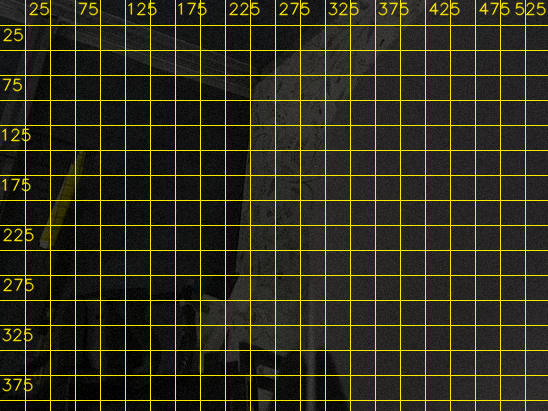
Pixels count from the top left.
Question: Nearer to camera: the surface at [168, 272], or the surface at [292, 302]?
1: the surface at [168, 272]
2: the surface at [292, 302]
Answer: 2

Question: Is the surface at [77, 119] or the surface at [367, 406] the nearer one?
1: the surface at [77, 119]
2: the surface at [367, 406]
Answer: 2

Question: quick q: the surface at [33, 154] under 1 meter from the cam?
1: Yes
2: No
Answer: 1

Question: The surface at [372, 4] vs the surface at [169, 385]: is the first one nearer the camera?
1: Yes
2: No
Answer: 2

